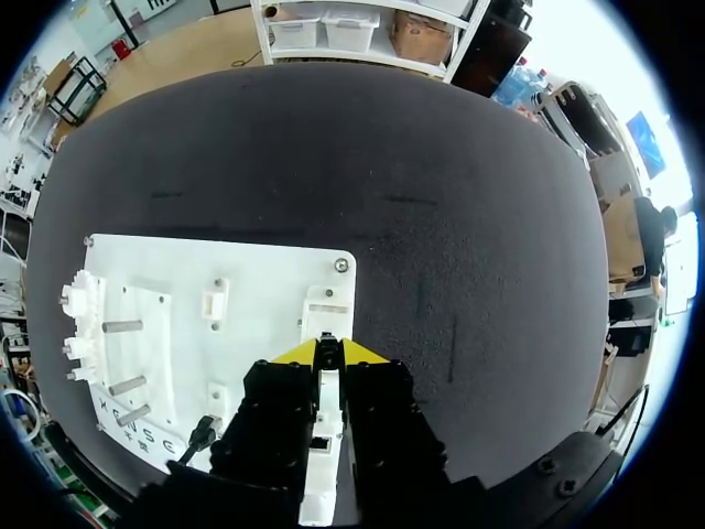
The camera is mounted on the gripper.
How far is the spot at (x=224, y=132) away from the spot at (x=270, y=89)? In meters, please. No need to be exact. Approx. 0.07 meters
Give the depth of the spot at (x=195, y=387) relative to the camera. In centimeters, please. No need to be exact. Approx. 13 centimeters
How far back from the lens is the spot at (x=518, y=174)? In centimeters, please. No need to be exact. Approx. 19 centimeters
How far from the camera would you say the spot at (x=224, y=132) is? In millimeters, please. Approx. 177 millimeters
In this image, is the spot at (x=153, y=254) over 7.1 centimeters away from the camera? Yep
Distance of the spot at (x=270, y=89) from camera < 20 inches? Yep
